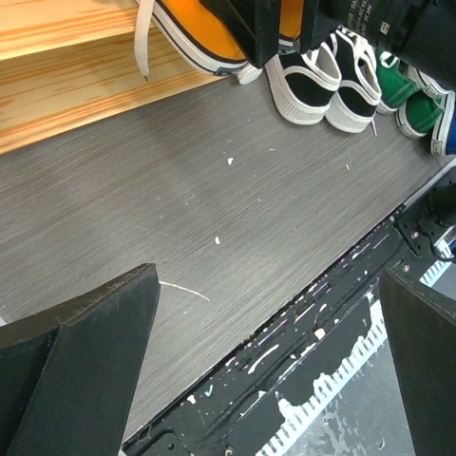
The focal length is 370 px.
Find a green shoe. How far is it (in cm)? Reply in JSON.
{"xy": [418, 116], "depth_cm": 59.7}
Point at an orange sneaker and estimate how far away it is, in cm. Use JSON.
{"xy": [192, 28], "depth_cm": 28.0}
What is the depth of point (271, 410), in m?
0.435
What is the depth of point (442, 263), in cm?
59.9
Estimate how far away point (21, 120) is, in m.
0.376
